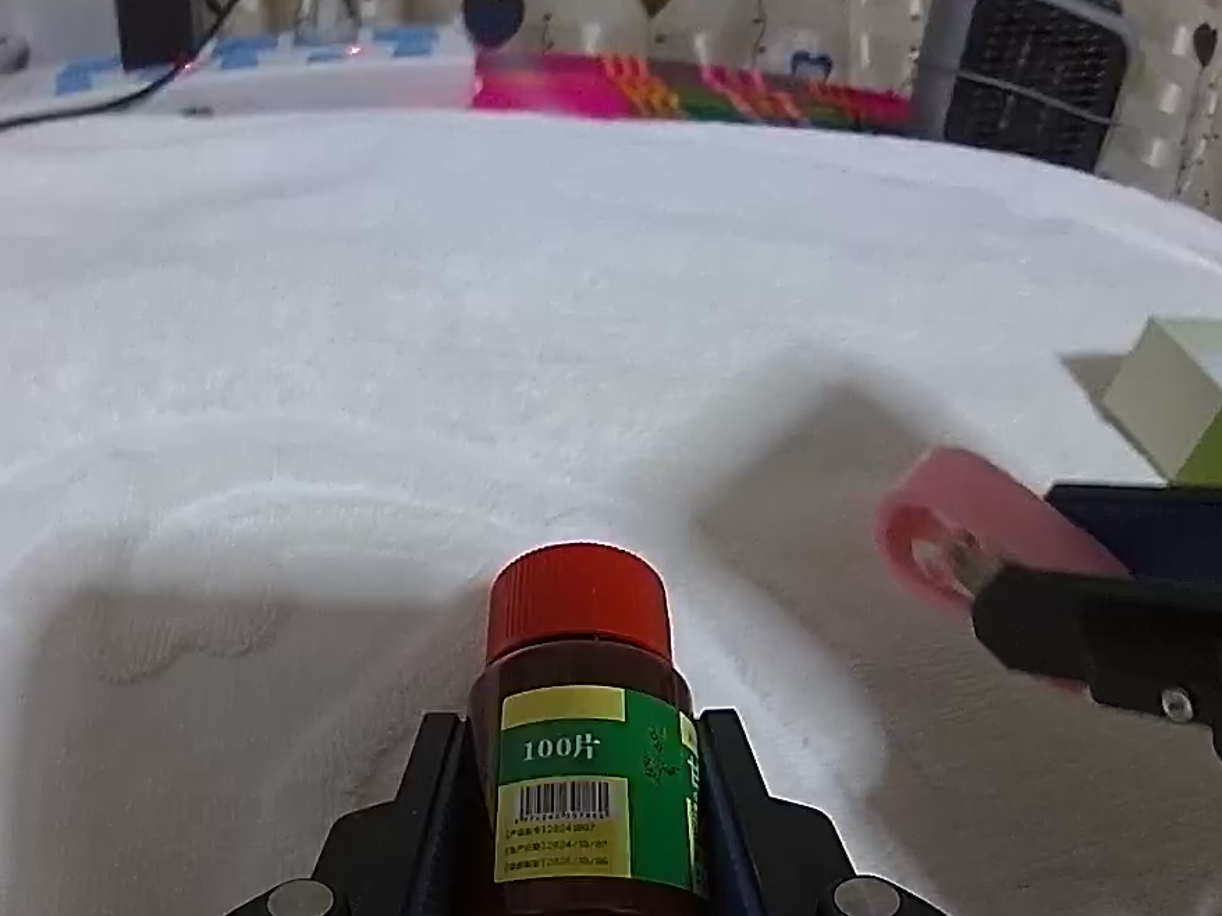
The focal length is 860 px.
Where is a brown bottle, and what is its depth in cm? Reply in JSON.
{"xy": [586, 873], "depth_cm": 8.6}
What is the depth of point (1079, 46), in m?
0.326
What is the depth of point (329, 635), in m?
0.148
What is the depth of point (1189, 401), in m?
0.204
